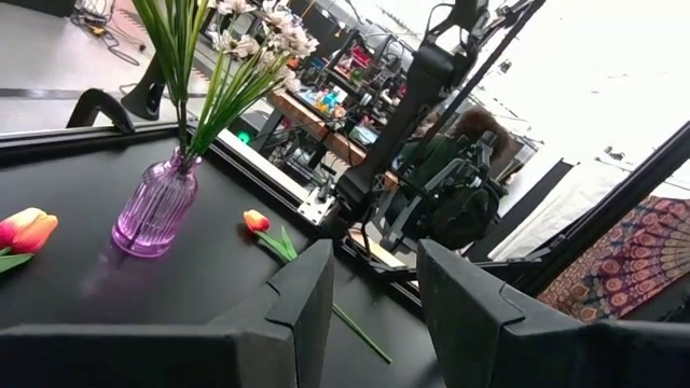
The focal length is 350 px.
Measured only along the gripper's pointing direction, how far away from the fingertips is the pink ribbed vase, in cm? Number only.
25.1
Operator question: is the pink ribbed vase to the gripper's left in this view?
yes
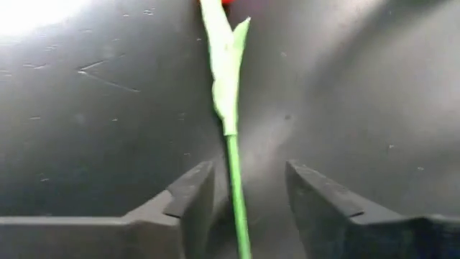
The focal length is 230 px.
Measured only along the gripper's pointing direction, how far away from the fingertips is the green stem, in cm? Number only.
3.4
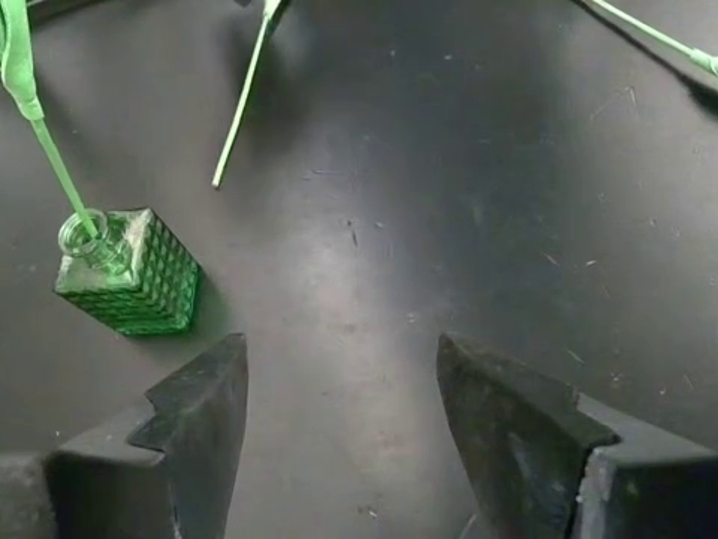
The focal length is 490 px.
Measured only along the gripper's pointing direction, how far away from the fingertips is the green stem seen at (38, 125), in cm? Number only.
8.1
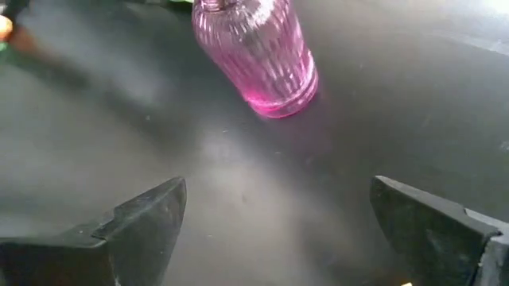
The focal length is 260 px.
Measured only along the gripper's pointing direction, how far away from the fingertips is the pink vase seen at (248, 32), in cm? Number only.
6.1
